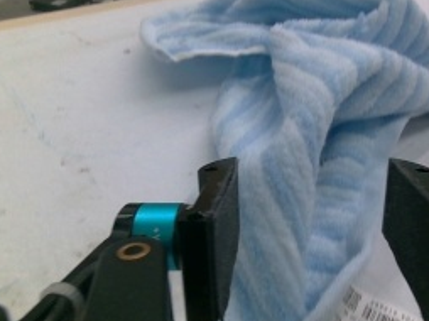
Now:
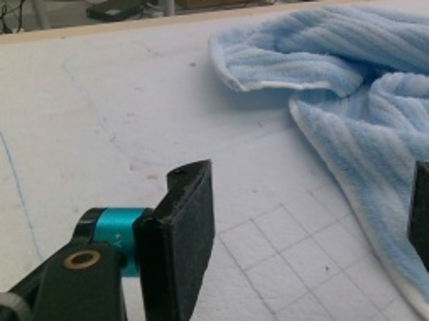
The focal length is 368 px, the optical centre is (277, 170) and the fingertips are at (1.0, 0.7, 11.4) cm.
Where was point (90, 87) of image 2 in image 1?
[17, 83]
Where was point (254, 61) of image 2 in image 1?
[185, 33]
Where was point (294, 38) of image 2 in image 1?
[228, 12]
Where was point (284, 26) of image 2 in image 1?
[217, 2]
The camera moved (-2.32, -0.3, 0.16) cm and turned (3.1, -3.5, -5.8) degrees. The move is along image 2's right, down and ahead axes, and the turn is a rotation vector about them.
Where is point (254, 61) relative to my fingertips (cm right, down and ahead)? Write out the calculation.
Match in image 1: (185, 33)
Lens distortion: small
With the camera's turn undone = (185, 33) rotated by (-3.1, 3.5, 5.8) degrees = (223, 50)
Disparity in x = 223 − 254 = -31 px
Pixels from centre = 223 − 277 = -54 px
Depth = (focal length × move right − pixels from centre × move ahead) / disparity = (368 × (-2.32) − (-54) × 0.16) / (-31) = (-853.76 − (-8.64)) / (-31) = -845.12 / (-31) = 27.3 cm
Right of the camera = (x − centre x) × depth / focal length = (254 − 277) × 27.3 / 368 = -1.7 cm
Down from the camera = (y − centre y) × depth / focal length = (61 − 170) × 27.3 / 368 = -8.1 cm
Offset = (right, down, depth) − fingertips = (-1.7, -8.1, 27.3) − (1.0, 0.7, 11.4) = (-2.7, -8.8, 15.9) cm
Between the fingers? no
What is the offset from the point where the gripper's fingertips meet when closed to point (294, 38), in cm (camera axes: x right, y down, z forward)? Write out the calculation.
Match in image 1: (228, 12)
Lens distortion: small
With the camera's turn undone = (228, 12) rotated by (-3.1, 3.5, 5.8) degrees = (266, 33)
Disparity in x = 266 − 294 = -28 px
Pixels from centre = 266 − 277 = -11 px
Depth = (focal length × move right − pixels from centre × move ahead) / disparity = (368 × (-2.32) − (-11) × 0.16) / (-28) = (-853.76 − (-1.76)) / (-28) = -852 / (-28) = 30.4 cm
Right of the camera = (x − centre x) × depth / focal length = (294 − 277) × 30.4 / 368 = 1.4 cm
Down from the camera = (y − centre y) × depth / focal length = (38 − 170) × 30.4 / 368 = -10.9 cm
Offset = (right, down, depth) − fingertips = (1.4, -10.9, 30.4) − (1.0, 0.7, 11.4) = (0.4, -11.6, 19.0) cm
Between the fingers? no
